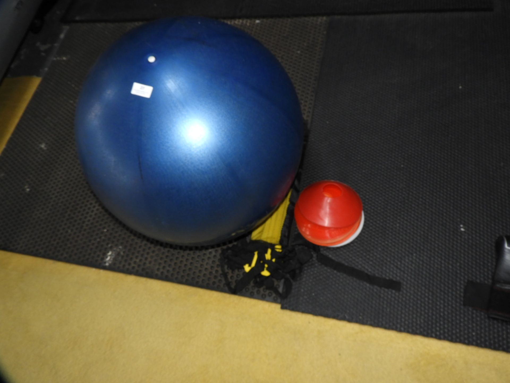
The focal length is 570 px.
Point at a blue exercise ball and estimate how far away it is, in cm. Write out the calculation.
Pixel: (190, 130)
Edges: (111, 46), (266, 216)
Size in the image = sqrt((266 - 111)^2 + (216 - 46)^2) = 230 px
True size: about 59.9 cm
Depth = focal length * true size / size in the image = 570 * 59.9 / 230 = 148.4 cm
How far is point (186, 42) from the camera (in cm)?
147.2
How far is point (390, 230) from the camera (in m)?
1.84
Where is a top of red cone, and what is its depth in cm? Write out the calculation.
Pixel: (330, 204)
Edges: (298, 199), (362, 209)
Size in the image = sqrt((362 - 298)^2 + (209 - 199)^2) = 65 px
True size: about 20.1 cm
Depth = focal length * true size / size in the image = 570 * 20.1 / 65 = 176.3 cm
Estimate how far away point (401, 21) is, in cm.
217.7
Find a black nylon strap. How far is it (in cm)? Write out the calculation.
Pixel: (358, 274)
Edges: (317, 257), (400, 289)
Size in the image = sqrt((400 - 317)^2 + (289 - 257)^2) = 89 px
True size: about 28.3 cm
Depth = focal length * true size / size in the image = 570 * 28.3 / 89 = 181.2 cm
